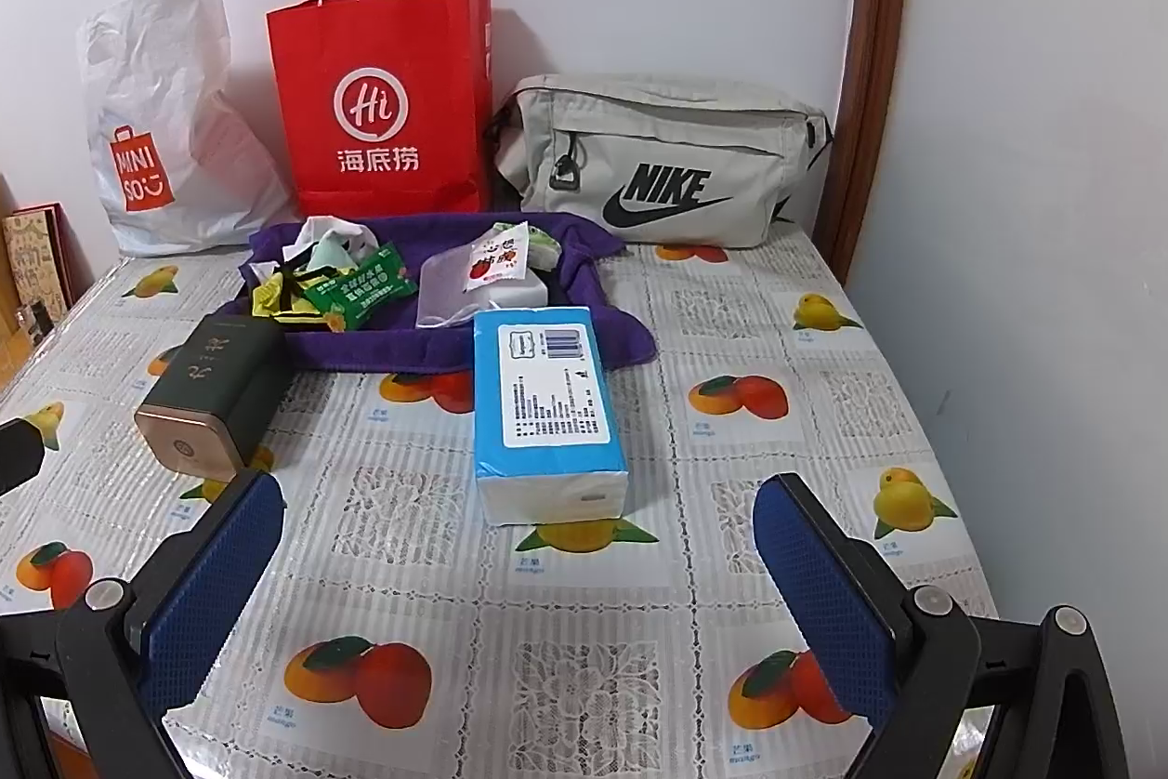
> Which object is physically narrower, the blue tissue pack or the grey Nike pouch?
blue tissue pack
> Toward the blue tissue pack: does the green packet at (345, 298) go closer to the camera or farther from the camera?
closer
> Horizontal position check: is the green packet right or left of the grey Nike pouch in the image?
left
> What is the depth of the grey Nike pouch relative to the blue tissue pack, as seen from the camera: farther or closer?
farther
